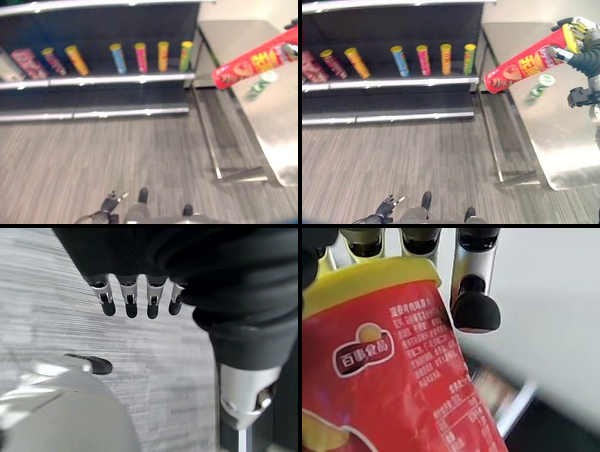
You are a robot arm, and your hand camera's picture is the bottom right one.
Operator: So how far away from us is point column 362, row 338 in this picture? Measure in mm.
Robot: Somewhere near 82 mm.
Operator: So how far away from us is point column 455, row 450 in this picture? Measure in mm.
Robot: Somewhere near 88 mm.
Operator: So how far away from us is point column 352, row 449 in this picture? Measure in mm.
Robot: Somewhere near 79 mm.
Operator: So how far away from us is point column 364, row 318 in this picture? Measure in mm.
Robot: Somewhere near 83 mm.
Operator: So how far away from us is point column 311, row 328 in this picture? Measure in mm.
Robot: Somewhere near 80 mm.
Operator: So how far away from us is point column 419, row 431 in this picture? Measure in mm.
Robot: Somewhere near 83 mm.
